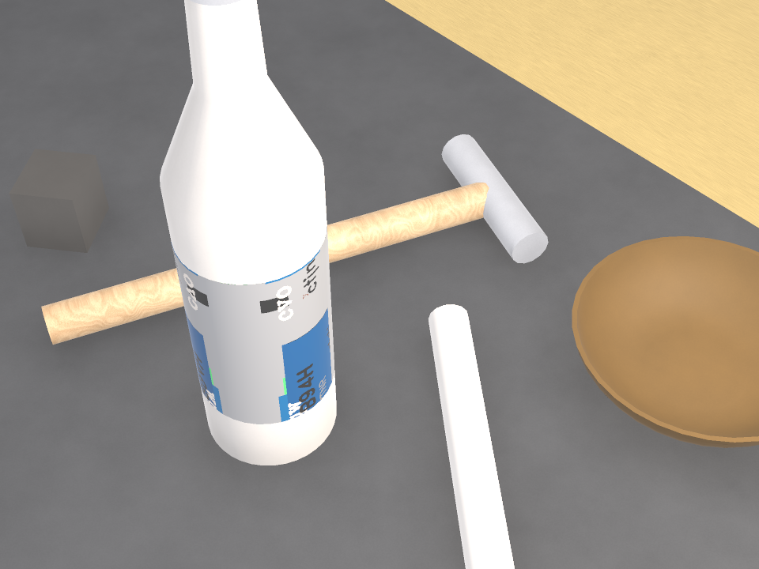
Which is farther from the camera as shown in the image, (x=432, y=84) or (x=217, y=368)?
(x=432, y=84)

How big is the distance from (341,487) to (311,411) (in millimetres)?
48

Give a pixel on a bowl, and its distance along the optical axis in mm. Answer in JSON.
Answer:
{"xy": [676, 337], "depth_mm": 667}

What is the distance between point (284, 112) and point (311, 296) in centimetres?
10.0

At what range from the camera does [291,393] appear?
0.56m

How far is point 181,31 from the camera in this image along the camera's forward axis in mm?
905

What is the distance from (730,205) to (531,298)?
1139 mm

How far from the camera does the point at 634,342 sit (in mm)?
664

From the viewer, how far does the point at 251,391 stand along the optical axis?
55.7 centimetres

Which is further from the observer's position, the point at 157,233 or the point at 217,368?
the point at 157,233

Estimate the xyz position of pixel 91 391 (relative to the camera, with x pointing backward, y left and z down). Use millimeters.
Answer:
(-644, 173, 64)

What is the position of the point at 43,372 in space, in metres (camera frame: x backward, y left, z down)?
(-0.654, 0.205, 0.054)

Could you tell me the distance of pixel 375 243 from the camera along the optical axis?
71.0cm

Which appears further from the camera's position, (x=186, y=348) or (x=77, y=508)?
(x=186, y=348)

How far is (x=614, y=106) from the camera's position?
190.2 cm

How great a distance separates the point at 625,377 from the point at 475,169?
0.613 ft

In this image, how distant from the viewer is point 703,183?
1.76 m

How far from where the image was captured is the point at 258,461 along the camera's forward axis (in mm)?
605
